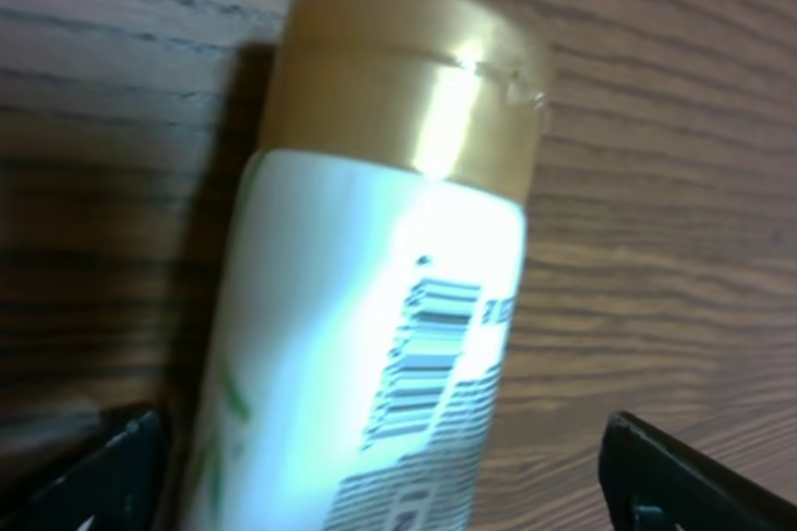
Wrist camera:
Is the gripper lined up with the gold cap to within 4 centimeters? No.
